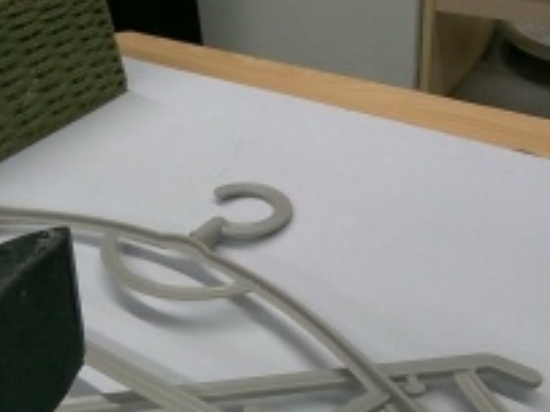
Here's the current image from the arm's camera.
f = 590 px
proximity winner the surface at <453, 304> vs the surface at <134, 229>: the surface at <453, 304>
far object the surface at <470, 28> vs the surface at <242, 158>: the surface at <470, 28>
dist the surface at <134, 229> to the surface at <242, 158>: 11.1 cm
